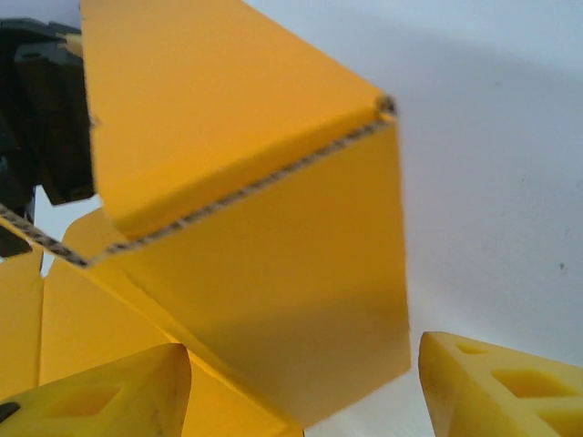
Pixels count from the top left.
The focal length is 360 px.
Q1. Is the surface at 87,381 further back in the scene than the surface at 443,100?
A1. no

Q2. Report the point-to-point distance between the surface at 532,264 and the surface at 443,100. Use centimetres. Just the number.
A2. 13.0

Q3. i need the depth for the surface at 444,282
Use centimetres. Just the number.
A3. 21.2

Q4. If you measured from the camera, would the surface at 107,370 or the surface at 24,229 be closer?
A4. surface at 107,370

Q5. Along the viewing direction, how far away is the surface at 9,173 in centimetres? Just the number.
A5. 10.5

